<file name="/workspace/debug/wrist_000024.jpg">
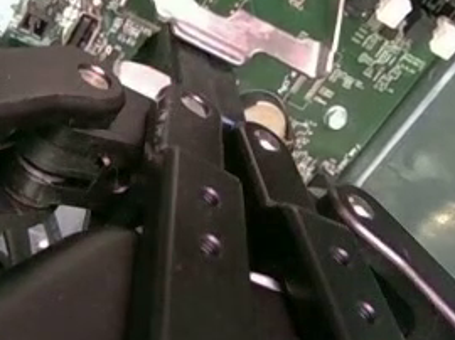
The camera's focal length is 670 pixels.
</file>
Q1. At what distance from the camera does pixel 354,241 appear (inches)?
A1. About 4.2 in.

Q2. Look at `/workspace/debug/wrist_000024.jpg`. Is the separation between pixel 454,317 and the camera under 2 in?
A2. No.

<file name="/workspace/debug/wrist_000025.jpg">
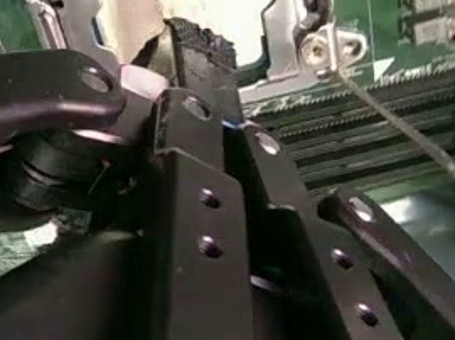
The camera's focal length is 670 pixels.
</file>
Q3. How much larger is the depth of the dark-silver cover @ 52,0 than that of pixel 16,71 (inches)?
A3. About 3.1 in.

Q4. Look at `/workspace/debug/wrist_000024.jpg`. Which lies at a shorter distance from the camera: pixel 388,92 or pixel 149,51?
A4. Pixel 149,51.

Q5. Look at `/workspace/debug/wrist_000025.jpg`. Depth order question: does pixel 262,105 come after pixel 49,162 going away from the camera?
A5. Yes.

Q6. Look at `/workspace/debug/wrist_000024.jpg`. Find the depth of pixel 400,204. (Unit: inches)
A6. About 8.4 in.

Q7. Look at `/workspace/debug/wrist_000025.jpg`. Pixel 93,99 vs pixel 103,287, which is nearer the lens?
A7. Pixel 103,287.

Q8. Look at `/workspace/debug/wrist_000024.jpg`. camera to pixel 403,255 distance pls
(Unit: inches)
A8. About 4.6 in.

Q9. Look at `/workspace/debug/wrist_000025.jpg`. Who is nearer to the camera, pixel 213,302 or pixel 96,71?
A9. Pixel 213,302.

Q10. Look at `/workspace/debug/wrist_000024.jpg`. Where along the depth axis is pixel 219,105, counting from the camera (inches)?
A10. About 5.5 in.

